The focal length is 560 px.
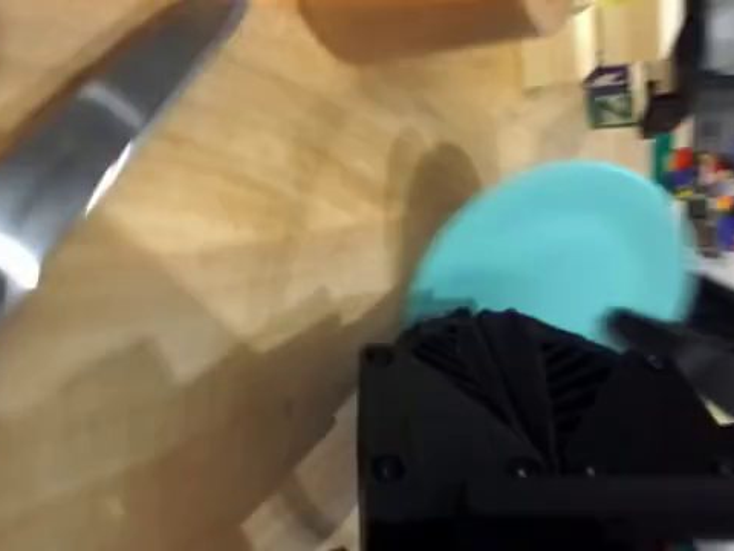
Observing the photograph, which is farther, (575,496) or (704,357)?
(704,357)

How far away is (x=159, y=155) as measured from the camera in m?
0.114

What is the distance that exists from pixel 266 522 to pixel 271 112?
0.111m

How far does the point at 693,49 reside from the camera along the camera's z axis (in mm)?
451

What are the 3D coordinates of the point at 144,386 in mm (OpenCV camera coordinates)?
(-48, 24, 117)

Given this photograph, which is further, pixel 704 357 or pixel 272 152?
pixel 704 357

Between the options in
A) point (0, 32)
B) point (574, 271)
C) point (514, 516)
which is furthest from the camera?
point (574, 271)

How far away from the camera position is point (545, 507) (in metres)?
0.109

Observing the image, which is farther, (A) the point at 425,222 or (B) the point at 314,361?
(A) the point at 425,222

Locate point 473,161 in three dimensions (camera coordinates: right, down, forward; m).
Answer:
(0.046, -0.050, 0.245)

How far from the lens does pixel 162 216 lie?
0.117 m

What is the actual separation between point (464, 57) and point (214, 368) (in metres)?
0.166

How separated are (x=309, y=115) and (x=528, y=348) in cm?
9.4

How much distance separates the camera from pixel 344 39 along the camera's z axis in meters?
0.150

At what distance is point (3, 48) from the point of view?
8.8cm

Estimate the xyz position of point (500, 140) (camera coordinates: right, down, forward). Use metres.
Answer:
(0.064, -0.065, 0.270)

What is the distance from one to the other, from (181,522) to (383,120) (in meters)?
0.131

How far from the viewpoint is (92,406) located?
0.354 feet

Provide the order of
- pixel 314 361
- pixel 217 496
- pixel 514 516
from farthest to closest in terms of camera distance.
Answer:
pixel 314 361 > pixel 217 496 > pixel 514 516

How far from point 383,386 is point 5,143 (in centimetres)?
10.3

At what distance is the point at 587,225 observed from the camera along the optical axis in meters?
0.231

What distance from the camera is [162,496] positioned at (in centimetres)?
12.4

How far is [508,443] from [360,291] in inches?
2.67
